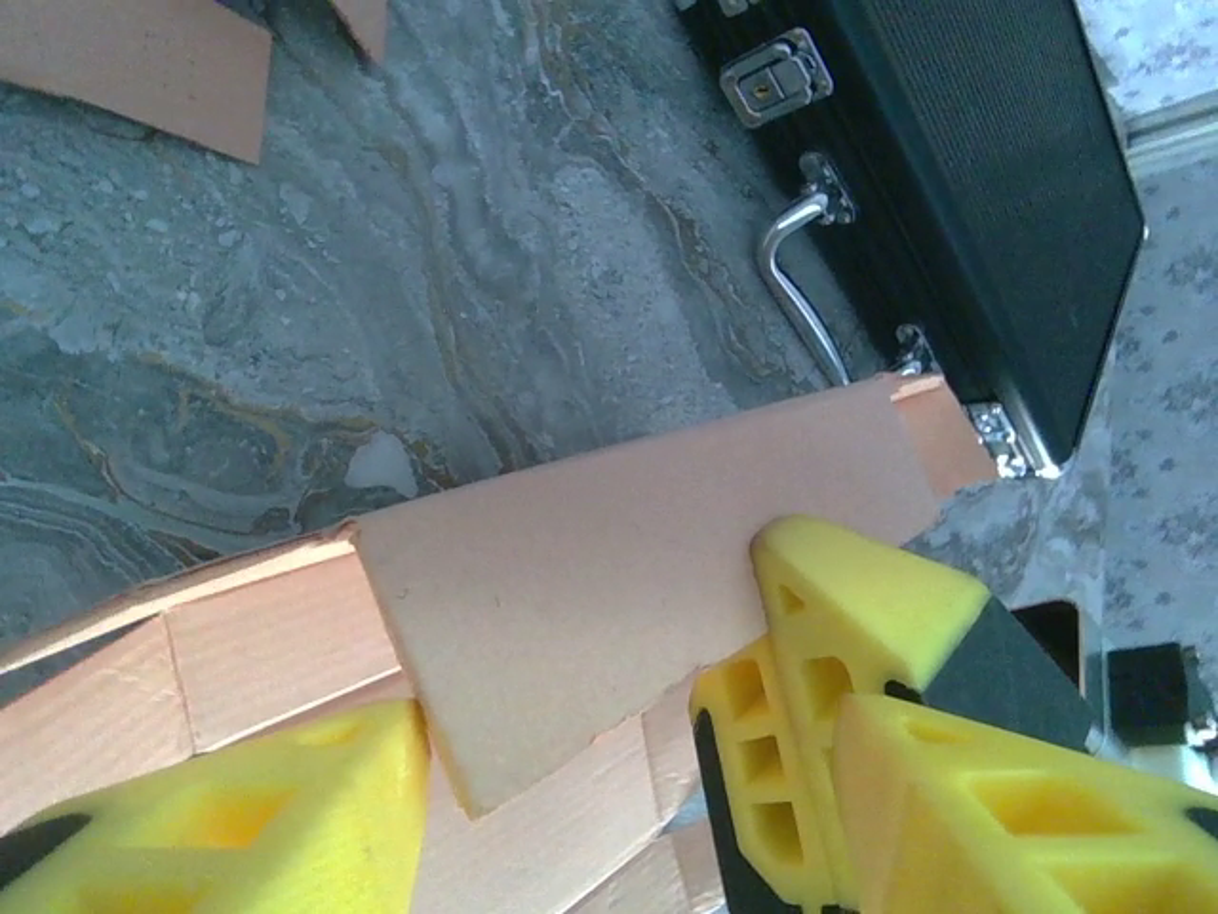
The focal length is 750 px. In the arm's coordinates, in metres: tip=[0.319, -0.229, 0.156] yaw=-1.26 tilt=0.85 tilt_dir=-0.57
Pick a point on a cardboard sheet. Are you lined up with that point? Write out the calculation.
Cardboard sheet: at (552, 595)
Spot straight below the gripper: (584, 723)
Gap right in the image ≈ -0.001 m
Gap up in the image ≈ 0.016 m
Image right, in the arm's axes = (cos(yaw), sin(yaw)) = (cos(-1.26), sin(-1.26)) = (0.306, -0.952)
Image up, in the arm's axes = (-sin(yaw), cos(yaw)) = (0.952, 0.306)
Move = gap right × image right + gap up × image up = -0.001 × (0.306, -0.952) + 0.016 × (0.952, 0.306) = (0.015, 0.006) m
Goal = tip + move = (0.319, -0.229) + (0.015, 0.006) = (0.334, -0.223) m
Length of the move = √(0.015² + 0.006²) = 0.016 m
Lined up (within 0.02 m)? 0.016 < 0.02, so yes
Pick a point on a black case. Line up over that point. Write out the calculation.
Black case: at (986, 229)
Spot straight below the gripper: (584, 723)
Gap right in the image ≈ 0.259 m
Gap up in the image ≈ 0.145 m
Image right, in the arm's axes = (cos(yaw), sin(yaw)) = (cos(-1.26), sin(-1.26)) = (0.306, -0.952)
Image up, in the arm's axes = (-sin(yaw), cos(yaw)) = (0.952, 0.306)
Move = gap right × image right + gap up × image up = 0.259 × (0.306, -0.952) + 0.145 × (0.952, 0.306) = (0.217, -0.202) m
Goal = tip + move = (0.319, -0.229) + (0.217, -0.202) = (0.536, -0.431) m
Length of the move = √(0.217² + (-0.202)²) = 0.296 m
Lined up to begin with (within 0.02 m)? 0.296 ≥ 0.02, so no
